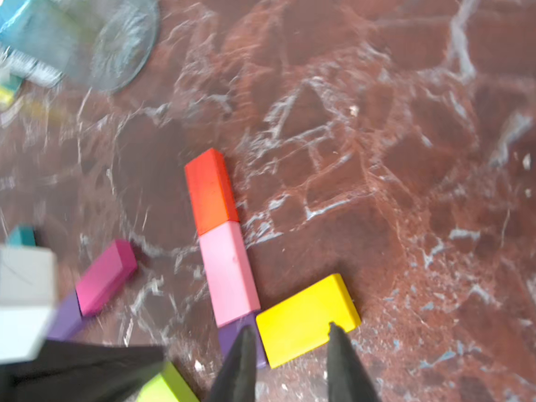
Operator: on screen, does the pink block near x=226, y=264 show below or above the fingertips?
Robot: In the camera image, the pink block near x=226, y=264 is above the fingertips.
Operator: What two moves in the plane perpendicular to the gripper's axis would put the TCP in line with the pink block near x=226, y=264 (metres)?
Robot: Aligning the claw with the pink block near x=226, y=264 in the end effector's frame takes 0.045 metres to the left and 0.073 metres down.
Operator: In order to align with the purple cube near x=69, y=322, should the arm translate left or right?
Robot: My answer: left.
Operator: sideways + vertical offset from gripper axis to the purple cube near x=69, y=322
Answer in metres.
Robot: In the gripper frame, pointing the fingers straight at the purple cube near x=69, y=322 calls for a shift of 0.200 metres to the left and 0.161 metres down.
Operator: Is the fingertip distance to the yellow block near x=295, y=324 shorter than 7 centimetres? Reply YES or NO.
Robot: NO
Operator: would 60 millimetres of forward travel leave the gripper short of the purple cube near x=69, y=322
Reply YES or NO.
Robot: YES
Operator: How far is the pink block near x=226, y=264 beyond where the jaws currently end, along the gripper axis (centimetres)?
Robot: 10.3 centimetres forward.
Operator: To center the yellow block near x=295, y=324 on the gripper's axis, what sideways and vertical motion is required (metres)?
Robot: Move 0.002 metres to the right and 0.081 metres down.
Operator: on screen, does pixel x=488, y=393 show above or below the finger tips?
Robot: Pixel x=488, y=393 appears below the finger tips in the picture.
